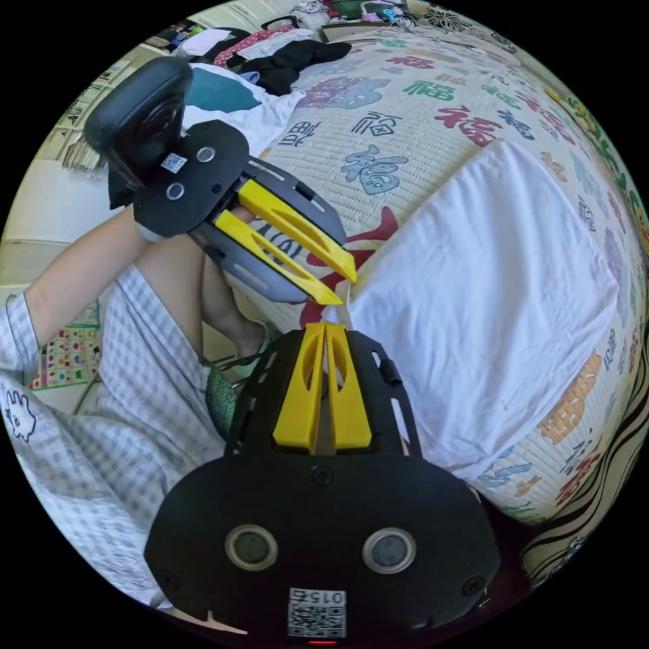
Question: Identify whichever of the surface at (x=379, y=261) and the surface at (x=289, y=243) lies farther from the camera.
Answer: The surface at (x=289, y=243)

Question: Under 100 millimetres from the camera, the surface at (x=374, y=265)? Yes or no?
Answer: No

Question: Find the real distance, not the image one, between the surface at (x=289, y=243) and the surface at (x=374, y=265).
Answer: 130 millimetres

